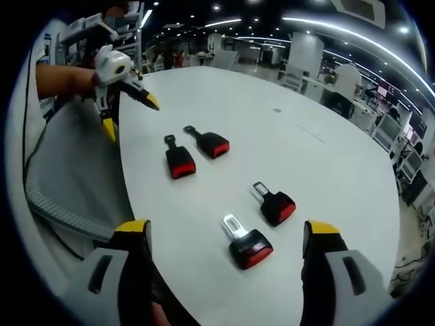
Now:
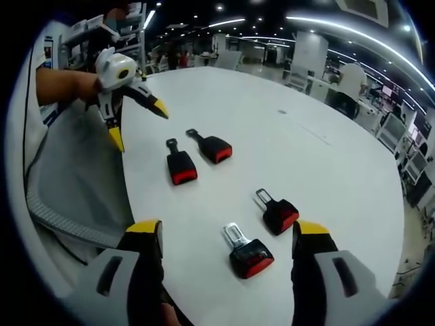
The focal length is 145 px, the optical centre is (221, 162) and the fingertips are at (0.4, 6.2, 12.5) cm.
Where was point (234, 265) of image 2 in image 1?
[234, 255]
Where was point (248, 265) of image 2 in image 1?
[248, 256]
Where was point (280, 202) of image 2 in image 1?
[277, 194]
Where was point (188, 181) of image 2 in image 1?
[187, 175]
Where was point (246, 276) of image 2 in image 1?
[246, 267]
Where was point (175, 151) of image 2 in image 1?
[173, 147]
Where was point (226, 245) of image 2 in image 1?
[225, 236]
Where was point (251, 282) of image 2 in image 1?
[251, 273]
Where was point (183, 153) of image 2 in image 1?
[181, 149]
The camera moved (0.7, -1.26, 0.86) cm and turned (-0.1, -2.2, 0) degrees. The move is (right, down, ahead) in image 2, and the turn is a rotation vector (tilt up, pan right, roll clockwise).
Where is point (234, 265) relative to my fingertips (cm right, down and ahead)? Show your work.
Same point in image 1: (234, 255)
Lens distortion: too large to triangulate
Depth by eye: about 16.9 cm
Right of the camera: about 1.9 cm
Down from the camera: about 14.7 cm
From the fingertips = (right, down, depth) - fingertips = (1.9, 14.7, 16.9) - (0.4, 6.2, 12.5) = (1.5, 8.5, 4.4) cm
Is that point where the fingertips would close? no
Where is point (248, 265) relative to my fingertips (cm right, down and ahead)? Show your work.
Same point in image 1: (248, 256)
Lens distortion: too large to triangulate
Depth by eye: about 15.5 cm
Right of the camera: about 3.6 cm
Down from the camera: about 13.8 cm
From the fingertips = (right, down, depth) - fingertips = (3.6, 13.8, 15.5) - (0.4, 6.2, 12.5) = (3.2, 7.6, 3.0) cm
Is that point where the fingertips would close? no
